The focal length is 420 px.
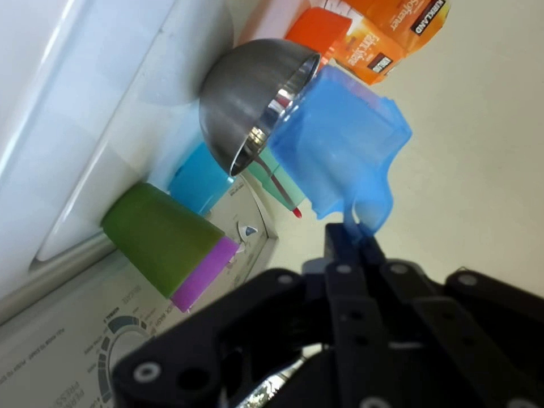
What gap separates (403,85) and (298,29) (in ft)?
1.387

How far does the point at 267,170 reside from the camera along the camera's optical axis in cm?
60.9

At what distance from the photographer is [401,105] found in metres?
0.827

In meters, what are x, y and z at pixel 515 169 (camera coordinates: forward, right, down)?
(0.827, 0.482, -0.069)

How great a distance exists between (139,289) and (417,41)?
1.445 ft

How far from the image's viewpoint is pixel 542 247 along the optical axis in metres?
0.858

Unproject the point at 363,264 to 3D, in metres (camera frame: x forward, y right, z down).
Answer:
(0.137, 0.030, 0.020)

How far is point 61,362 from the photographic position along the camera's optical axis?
11.18 inches

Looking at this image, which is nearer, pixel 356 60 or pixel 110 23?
pixel 110 23

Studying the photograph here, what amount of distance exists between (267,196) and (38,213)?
2.137ft

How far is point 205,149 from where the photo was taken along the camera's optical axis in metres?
0.436

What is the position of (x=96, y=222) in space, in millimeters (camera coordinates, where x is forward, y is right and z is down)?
(330, -139, 15)

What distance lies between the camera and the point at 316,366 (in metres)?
0.090

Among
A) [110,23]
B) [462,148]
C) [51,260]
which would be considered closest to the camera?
[110,23]

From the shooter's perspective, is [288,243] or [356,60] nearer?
[356,60]

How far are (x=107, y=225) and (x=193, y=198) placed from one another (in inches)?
4.48

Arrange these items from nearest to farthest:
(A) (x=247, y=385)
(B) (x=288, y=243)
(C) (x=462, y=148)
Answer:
(A) (x=247, y=385), (C) (x=462, y=148), (B) (x=288, y=243)

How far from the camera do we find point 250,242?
0.723 m

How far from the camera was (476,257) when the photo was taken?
88.1 centimetres

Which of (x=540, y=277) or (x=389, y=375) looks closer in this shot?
(x=389, y=375)

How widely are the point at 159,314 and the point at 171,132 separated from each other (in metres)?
0.179

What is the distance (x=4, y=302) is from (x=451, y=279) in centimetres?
27.8

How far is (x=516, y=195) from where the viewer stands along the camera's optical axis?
83.9cm
